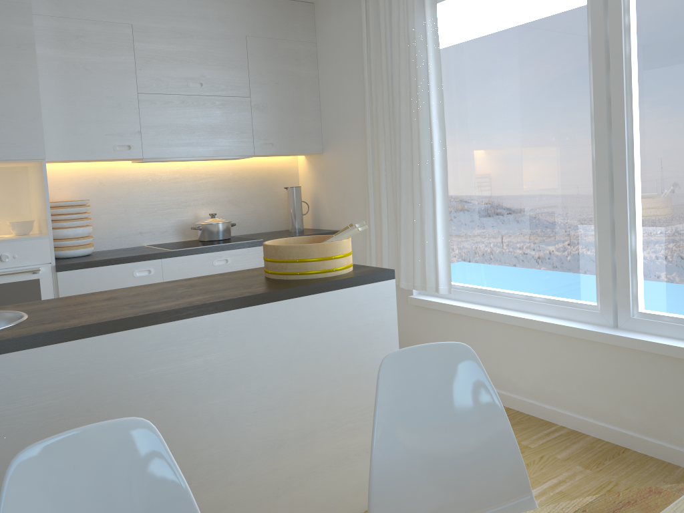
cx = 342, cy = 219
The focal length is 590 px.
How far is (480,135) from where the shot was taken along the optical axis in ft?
11.3

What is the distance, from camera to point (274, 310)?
2.12 metres

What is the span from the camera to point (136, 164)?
13.7 ft

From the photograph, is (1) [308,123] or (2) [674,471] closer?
(2) [674,471]

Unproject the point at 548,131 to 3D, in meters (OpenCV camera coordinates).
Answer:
(1.07, -0.46, 3.08)

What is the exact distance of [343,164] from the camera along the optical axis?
442 centimetres

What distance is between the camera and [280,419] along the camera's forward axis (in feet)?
7.02

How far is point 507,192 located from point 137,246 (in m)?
2.55

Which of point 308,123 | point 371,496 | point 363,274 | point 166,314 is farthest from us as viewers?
point 308,123

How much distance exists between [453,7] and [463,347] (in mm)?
2585

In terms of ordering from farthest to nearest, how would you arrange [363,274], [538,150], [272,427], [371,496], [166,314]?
[538,150]
[363,274]
[272,427]
[166,314]
[371,496]

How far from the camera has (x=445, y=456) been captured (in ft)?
4.83

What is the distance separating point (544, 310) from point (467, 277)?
1.90 ft

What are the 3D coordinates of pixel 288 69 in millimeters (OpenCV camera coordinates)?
(-398, -1120, 4433)

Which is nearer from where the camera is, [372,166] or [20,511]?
[20,511]

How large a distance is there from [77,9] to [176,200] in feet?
4.67

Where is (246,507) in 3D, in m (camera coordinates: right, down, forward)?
(-0.34, 1.01, 2.07)

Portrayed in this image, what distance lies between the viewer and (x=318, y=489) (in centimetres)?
224

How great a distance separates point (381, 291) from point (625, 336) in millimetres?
1187

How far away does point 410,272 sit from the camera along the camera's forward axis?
372 centimetres

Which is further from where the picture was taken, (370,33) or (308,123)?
(308,123)

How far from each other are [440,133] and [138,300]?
210cm

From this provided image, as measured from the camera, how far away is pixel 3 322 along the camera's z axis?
2.01m
